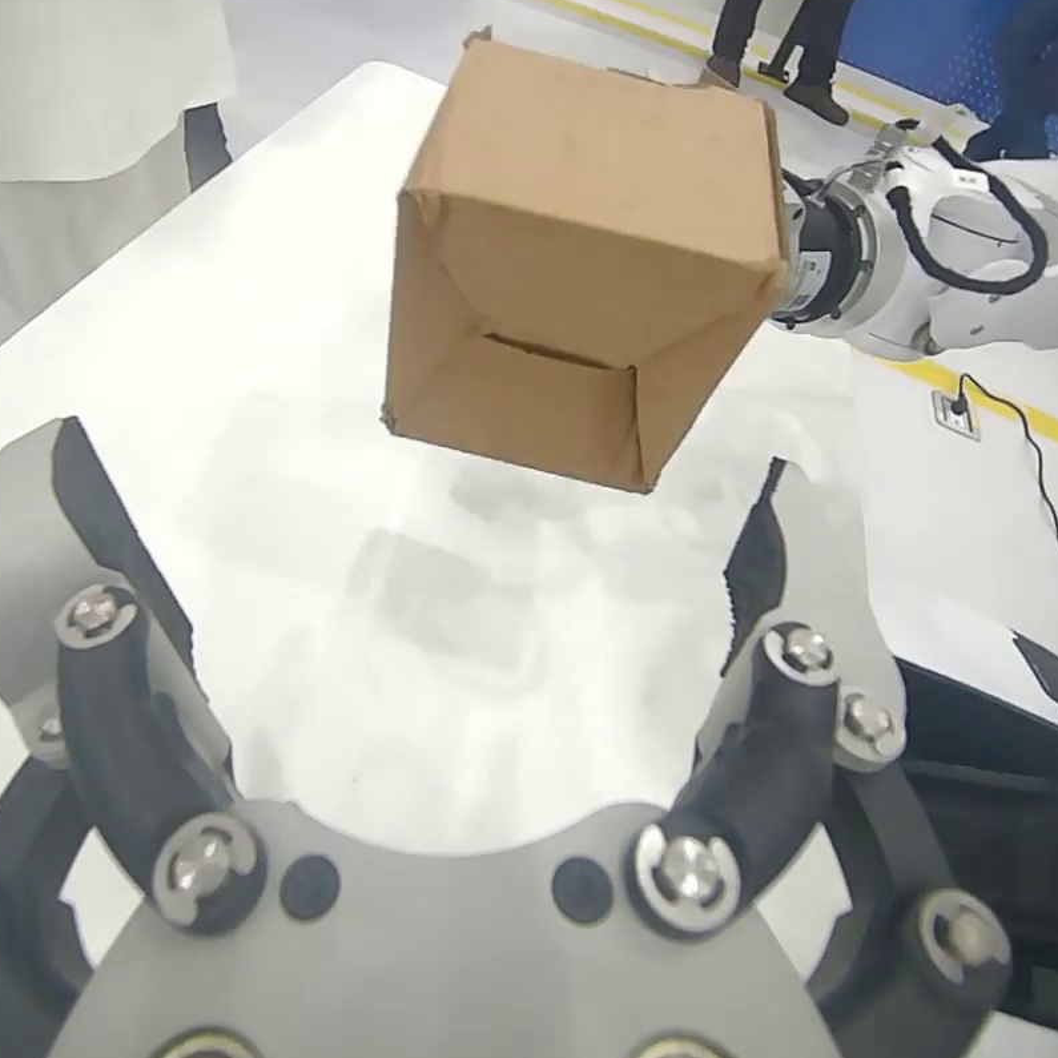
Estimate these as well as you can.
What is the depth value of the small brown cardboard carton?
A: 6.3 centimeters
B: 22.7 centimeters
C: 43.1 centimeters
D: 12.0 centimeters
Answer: D
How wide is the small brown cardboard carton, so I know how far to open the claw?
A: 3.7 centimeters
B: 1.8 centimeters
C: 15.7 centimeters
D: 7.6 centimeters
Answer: D
